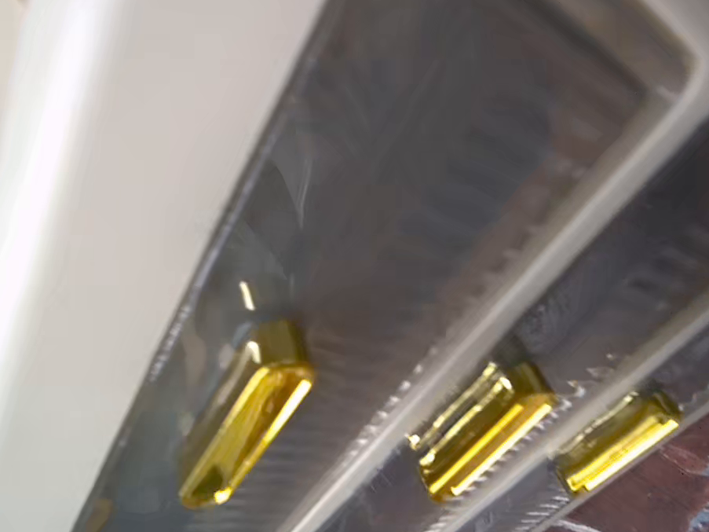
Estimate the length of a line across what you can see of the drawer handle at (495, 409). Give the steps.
Physical size ≈ 4.6 cm
Opposite edges: (422, 477), (538, 371)
Apparent size = √((538 − 422)² + (477 − 371)²) = 157 px
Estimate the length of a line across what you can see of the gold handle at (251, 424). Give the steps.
Physical size ≈ 1.4 cm
Opposite edges: (214, 397), (273, 440)
Apparent size = √((273 − 214)² + (440 − 397)²) = 73 px
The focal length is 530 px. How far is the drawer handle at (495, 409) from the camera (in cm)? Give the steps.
Depth = focal length × physical size / apparent size = 530 × 4.6 / 157 = 15.5 cm
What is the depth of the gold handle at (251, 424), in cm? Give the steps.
Depth = focal length × physical size / apparent size = 530 × 1.4 / 73 = 10.2 cm
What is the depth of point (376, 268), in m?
0.099
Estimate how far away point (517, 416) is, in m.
0.141
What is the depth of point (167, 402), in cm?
10.4
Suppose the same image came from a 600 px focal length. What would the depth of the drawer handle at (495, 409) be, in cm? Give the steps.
Depth = focal length × physical size / apparent size = 600 × 4.6 / 157 = 17.6 cm
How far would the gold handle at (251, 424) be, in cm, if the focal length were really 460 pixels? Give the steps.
Depth = focal length × physical size / apparent size = 460 × 1.4 / 73 = 8.8 cm
